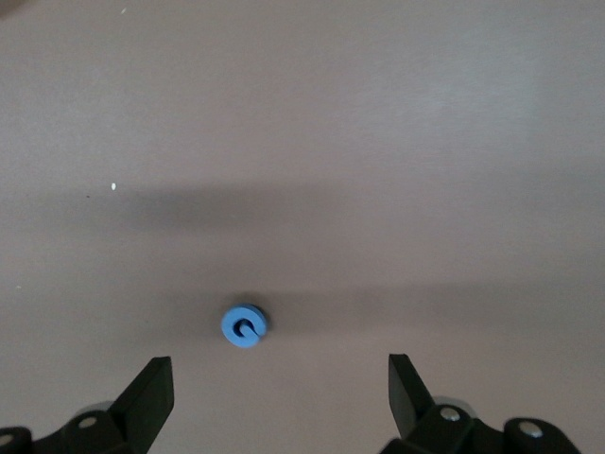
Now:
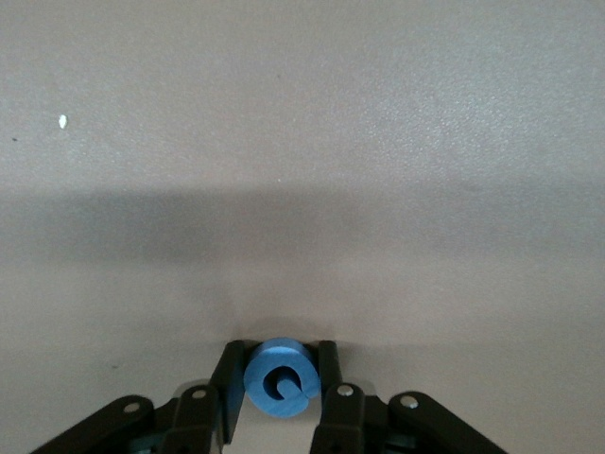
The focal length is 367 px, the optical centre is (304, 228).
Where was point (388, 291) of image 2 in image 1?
[300, 276]
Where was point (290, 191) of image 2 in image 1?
[243, 221]
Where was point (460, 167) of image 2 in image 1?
[336, 206]
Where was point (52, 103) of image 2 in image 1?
[110, 176]
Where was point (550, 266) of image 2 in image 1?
[391, 260]
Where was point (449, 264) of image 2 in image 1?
[333, 260]
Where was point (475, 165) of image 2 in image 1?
[344, 205]
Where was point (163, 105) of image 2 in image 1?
[170, 176]
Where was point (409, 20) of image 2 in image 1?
[302, 127]
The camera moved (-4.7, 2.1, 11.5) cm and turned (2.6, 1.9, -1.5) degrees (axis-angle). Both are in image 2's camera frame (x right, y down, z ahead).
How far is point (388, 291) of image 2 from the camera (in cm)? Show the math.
In image 1: (300, 276)
Lens distortion: small
Without the rotation = (300, 276) rotated by (-2.6, -1.9, 1.5) degrees = (286, 293)
Disparity in x = 286 − 388 = -102 px
Pixels from centre = 286 − 304 = -18 px
Depth = (focal length × move right − pixels from centre × move ahead) ÷ disparity = (367 × (-4.7) − (-18) × 11.5) ÷ (-102) = (-1724.9 − (-207)) ÷ (-102) = -1517.9 ÷ (-102) = 14.9 cm
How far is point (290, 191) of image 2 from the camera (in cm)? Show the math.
In image 1: (243, 221)
Lens distortion: small
Without the rotation = (243, 221) rotated by (-2.6, -1.9, 1.5) degrees = (230, 236)
Disparity in x = 230 − 290 = -60 px
Pixels from centre = 230 − 304 = -74 px
Depth = (focal length × move right − pixels from centre × move ahead) ÷ disparity = (367 × (-4.7) − (-74) × 11.5) ÷ (-60) = (-1724.9 − (-851)) ÷ (-60) = -873.9 ÷ (-60) = 14.6 cm
